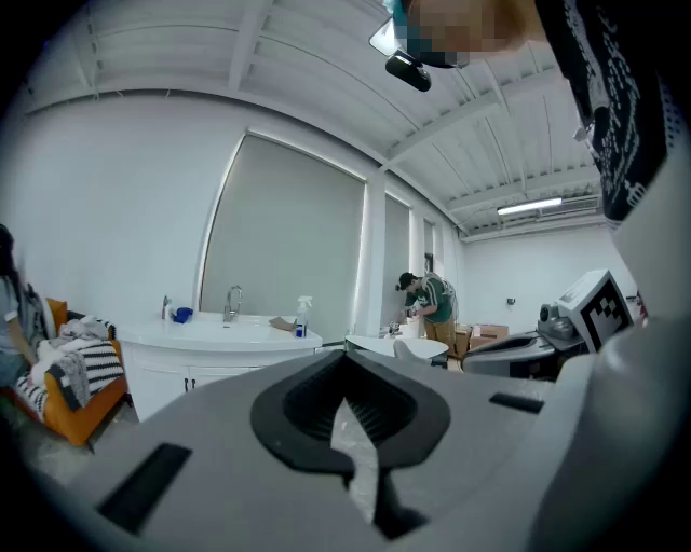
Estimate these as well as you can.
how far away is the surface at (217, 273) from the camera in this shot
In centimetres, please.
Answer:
About 111.4 centimetres
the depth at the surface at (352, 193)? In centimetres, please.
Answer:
About 198.6 centimetres
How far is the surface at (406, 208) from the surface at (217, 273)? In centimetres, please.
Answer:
About 286.8 centimetres
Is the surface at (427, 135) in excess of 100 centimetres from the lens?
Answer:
Yes
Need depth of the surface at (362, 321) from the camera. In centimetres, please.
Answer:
About 181.5 centimetres
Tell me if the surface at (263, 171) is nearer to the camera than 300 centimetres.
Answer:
Yes
